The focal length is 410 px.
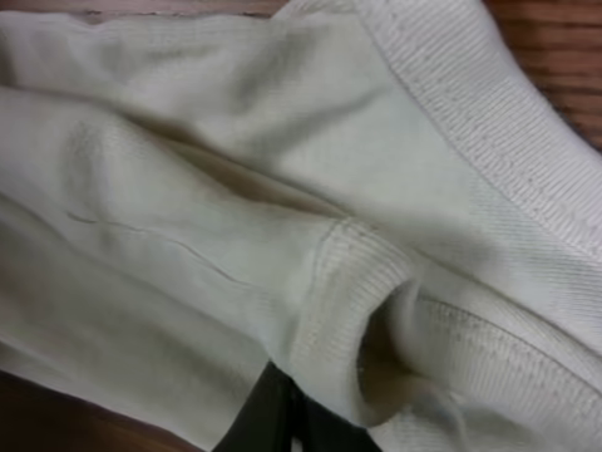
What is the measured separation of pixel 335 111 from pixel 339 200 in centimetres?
1.8

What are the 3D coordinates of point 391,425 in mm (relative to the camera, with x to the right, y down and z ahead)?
(21, 46, 93)

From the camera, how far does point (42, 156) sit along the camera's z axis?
10.4 centimetres

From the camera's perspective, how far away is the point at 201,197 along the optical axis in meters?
0.092

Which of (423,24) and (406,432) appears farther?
(406,432)

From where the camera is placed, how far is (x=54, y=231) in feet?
0.371

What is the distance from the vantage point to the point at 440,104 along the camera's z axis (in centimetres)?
7.3

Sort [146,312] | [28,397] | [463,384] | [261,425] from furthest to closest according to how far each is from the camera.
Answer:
[28,397], [146,312], [463,384], [261,425]

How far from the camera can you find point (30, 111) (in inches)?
4.16

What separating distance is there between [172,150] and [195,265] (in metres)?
0.028

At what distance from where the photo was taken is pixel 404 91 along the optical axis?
0.075 m

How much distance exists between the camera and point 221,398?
0.355 ft

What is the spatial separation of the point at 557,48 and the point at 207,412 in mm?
115

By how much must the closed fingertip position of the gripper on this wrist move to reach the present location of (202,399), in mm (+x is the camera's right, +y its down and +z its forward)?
(-27, 13, 16)

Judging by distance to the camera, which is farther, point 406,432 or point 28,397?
point 28,397

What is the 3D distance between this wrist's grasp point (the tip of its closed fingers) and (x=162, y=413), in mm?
49

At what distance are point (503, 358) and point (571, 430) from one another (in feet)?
0.062

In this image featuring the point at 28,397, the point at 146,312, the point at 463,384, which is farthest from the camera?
the point at 28,397

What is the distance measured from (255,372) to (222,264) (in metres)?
0.029

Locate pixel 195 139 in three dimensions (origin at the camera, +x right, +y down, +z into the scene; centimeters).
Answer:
(-2.4, -2.0, 9.4)

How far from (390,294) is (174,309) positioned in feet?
0.185

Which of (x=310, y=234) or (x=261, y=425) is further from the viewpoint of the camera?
(x=310, y=234)

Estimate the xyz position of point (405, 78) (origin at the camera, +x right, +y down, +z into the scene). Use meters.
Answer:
(0.019, -0.027, 0.074)

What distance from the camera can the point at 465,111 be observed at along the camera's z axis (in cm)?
7.2

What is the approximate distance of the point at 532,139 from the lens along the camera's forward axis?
0.070m

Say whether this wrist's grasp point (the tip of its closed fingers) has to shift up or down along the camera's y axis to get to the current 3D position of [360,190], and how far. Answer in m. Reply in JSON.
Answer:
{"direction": "up", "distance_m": 0.042}

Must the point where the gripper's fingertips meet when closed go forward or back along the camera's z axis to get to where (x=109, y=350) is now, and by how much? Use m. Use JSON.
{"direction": "forward", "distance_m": 0.022}
